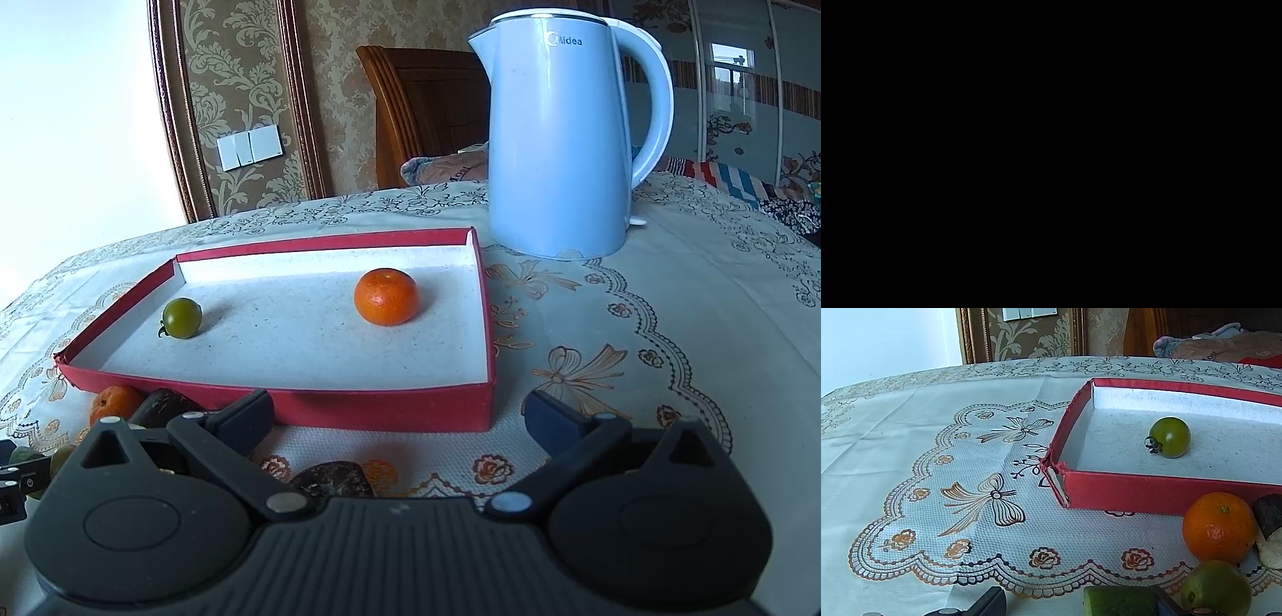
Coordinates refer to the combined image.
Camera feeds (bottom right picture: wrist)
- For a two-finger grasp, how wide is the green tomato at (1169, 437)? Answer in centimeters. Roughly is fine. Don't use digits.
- three centimetres
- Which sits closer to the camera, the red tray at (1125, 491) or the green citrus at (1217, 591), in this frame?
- the green citrus
